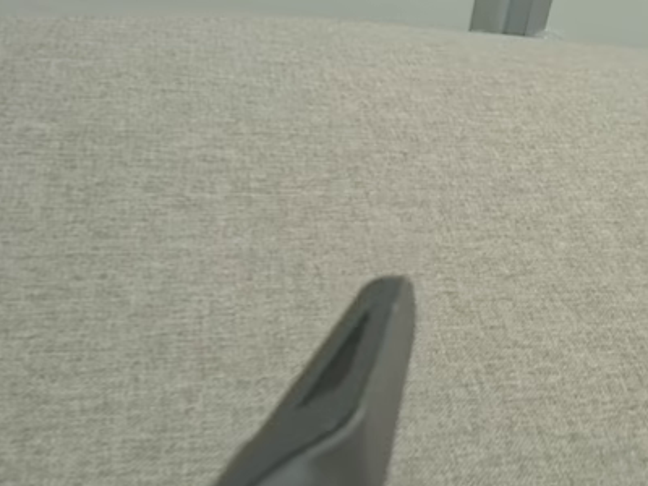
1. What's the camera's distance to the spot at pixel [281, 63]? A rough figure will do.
Approx. 32cm.
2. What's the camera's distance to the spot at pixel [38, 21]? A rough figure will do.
Approx. 33cm.
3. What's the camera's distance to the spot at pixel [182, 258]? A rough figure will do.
Approx. 22cm.
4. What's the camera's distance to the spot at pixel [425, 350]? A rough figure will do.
Approx. 20cm.
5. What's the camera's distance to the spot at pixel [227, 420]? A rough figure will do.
Approx. 18cm.
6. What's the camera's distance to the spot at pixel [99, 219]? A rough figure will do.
Approx. 23cm.
